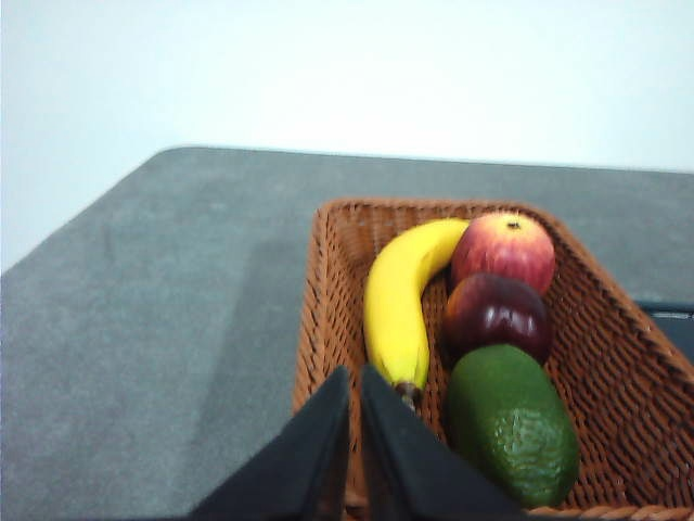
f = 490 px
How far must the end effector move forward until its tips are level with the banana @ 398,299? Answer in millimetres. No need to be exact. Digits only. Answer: 175
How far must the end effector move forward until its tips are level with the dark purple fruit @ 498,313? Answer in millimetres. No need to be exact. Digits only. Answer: 148
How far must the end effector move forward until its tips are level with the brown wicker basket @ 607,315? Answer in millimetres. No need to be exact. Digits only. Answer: 164
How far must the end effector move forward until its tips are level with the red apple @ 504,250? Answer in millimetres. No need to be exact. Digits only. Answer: 204
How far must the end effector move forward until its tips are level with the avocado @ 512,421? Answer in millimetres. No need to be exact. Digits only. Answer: 73
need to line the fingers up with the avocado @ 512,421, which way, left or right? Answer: right
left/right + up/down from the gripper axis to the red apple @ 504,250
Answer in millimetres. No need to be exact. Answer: right 98 / down 37
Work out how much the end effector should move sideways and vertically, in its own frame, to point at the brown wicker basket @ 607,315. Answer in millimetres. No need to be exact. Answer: right 152 / down 65
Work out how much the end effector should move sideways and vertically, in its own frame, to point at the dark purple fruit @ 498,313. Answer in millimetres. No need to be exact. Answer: right 81 / down 55
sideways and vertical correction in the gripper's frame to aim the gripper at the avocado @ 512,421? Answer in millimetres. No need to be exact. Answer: right 68 / down 71
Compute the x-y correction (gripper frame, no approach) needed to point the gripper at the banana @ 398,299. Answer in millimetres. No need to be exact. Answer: right 26 / down 59
